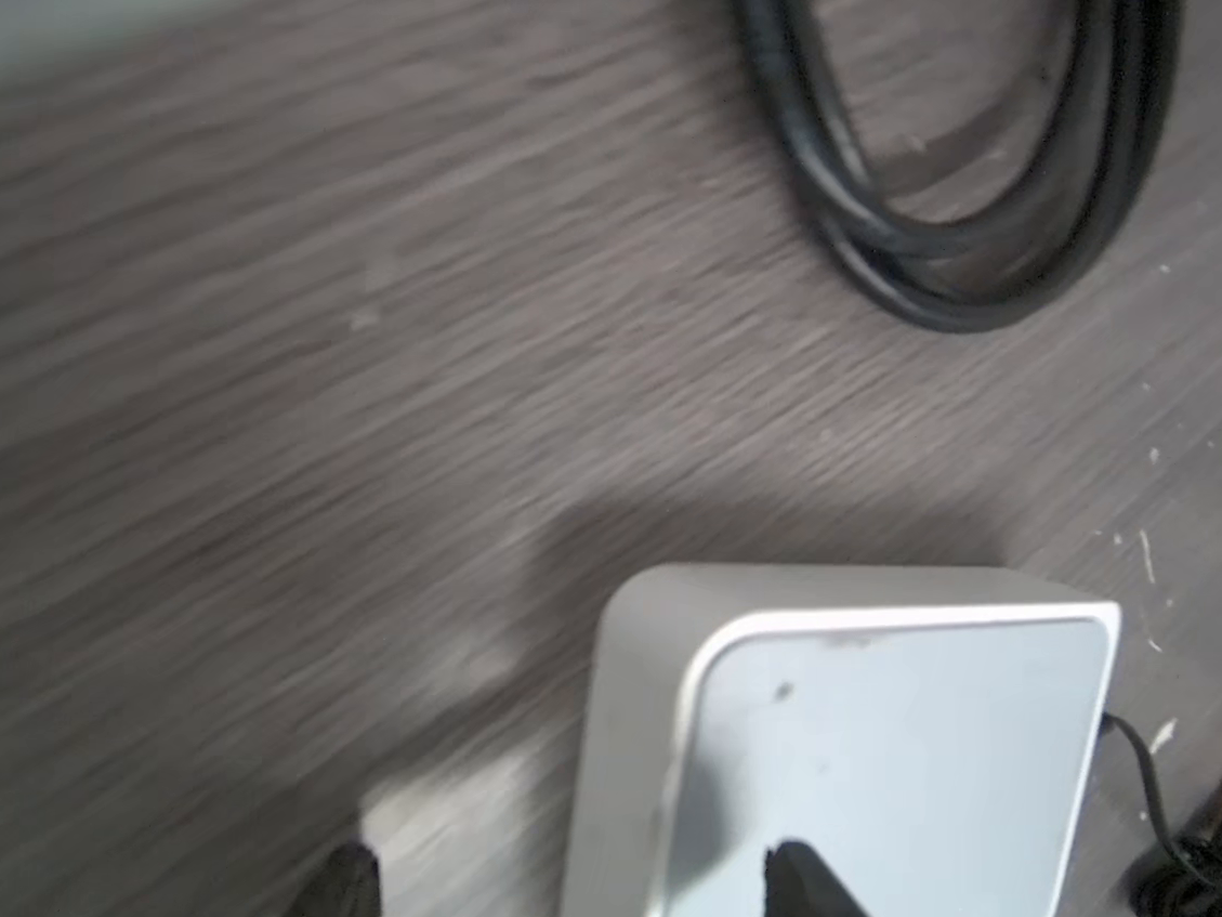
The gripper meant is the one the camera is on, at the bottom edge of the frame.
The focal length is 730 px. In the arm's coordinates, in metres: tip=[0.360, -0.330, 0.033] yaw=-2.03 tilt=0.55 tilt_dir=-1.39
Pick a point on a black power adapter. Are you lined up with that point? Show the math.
Black power adapter: at (1213, 876)
Where the gripper would land: (503, 817)
Gap right in the picture: about 0.215 m
Gap up in the picture: about -0.074 m
Picture right, in the arm's axes = (cos(yaw), sin(yaw)) = (cos(-2.03), sin(-2.03)) = (-0.443, -0.896)
Picture up, in the arm's axes = (-sin(yaw), cos(yaw)) = (0.896, -0.443)
Move = gap right * picture right + gap up * picture up = 0.215 * (-0.443, -0.896) + (-0.074) * (0.896, -0.443) = (-0.162, -0.160) m
New position = tip + move = (0.360, -0.330) + (-0.162, -0.160) = (0.198, -0.490) m
Distance to move = sqrt((-0.162)^2 + (-0.160)^2) = 0.228 m
Lined up (within 0.02 m)? 0.228 >= 0.02, so no
